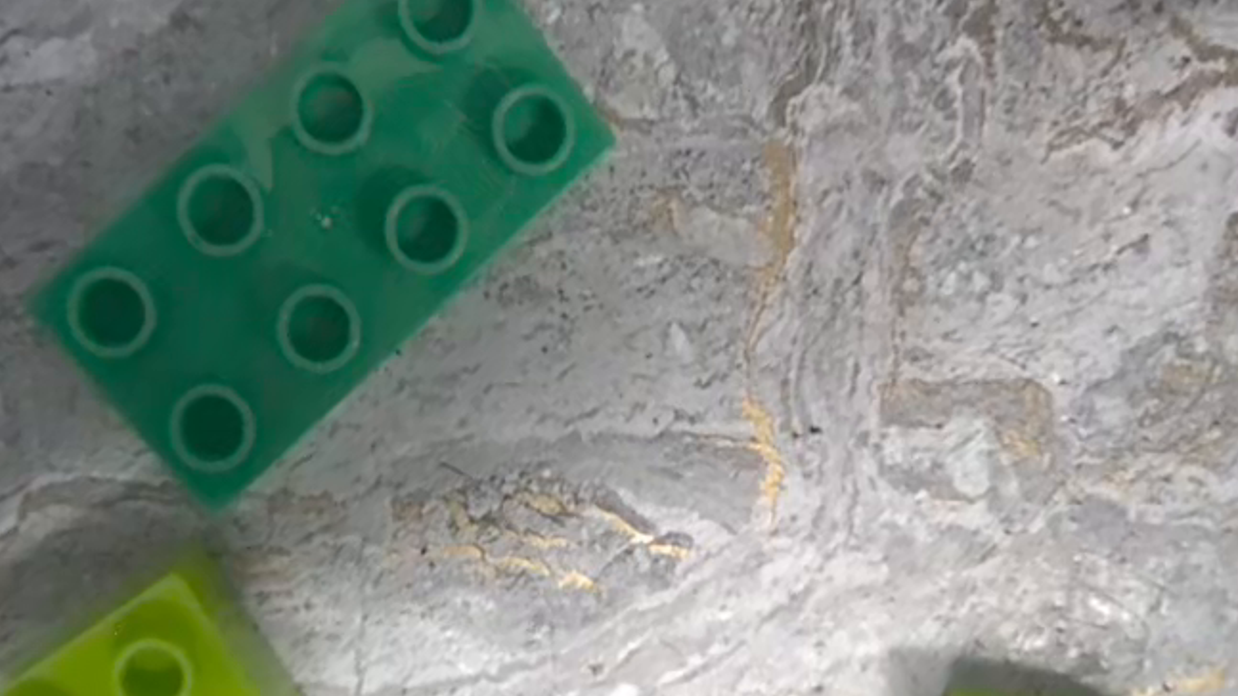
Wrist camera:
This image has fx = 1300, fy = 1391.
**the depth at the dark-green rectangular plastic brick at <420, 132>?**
14.4 cm or so.

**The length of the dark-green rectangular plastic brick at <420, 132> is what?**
I make the dark-green rectangular plastic brick at <420, 132> about 6.0 cm.

